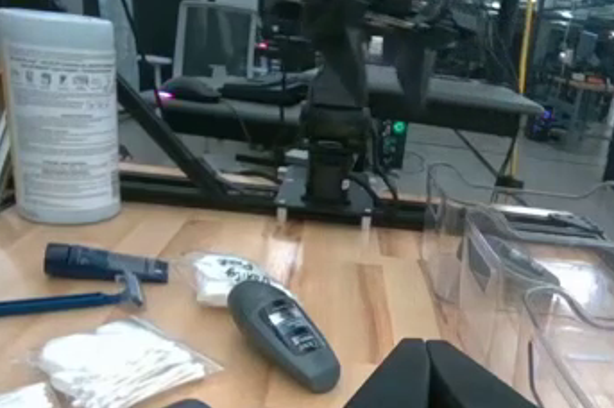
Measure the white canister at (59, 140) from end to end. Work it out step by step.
Real size ≈ 21.0 cm
Opposite edges: (56, 13), (62, 222)
Size in the image = √((62 − 56)² + (222 − 13)²) = 209 px
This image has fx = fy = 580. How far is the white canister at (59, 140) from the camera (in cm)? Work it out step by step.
Distance from the camera = focal length × real size ÷ size in the image = 580 × 21.0 ÷ 209 = 58.3 cm
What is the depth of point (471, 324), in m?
0.49
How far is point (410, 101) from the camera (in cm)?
49.1
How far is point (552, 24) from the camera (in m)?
5.54
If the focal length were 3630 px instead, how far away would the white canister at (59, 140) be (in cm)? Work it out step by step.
Distance from the camera = focal length × real size ÷ size in the image = 3630 × 21.0 ÷ 209 = 364.7 cm
